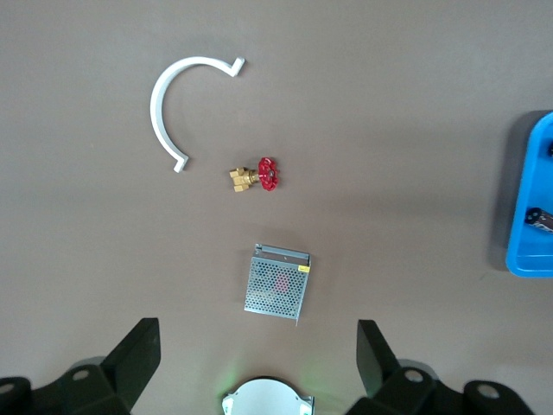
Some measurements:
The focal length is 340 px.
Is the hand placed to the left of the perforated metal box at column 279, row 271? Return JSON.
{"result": true}
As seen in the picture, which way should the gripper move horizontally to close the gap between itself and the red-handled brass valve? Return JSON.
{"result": "left"}
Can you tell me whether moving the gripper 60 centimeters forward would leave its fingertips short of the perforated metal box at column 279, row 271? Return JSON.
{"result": false}
